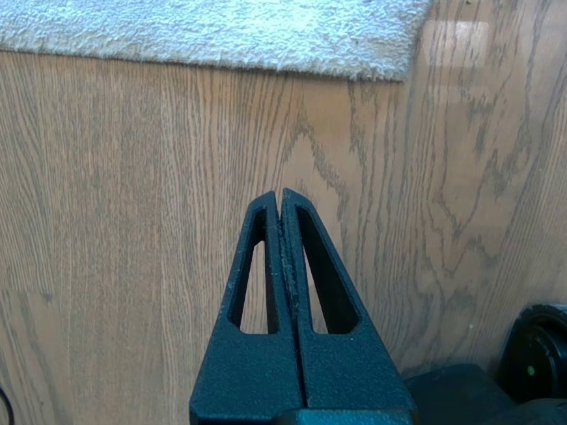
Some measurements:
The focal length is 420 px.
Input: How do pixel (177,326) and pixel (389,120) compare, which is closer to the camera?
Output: Pixel (389,120).
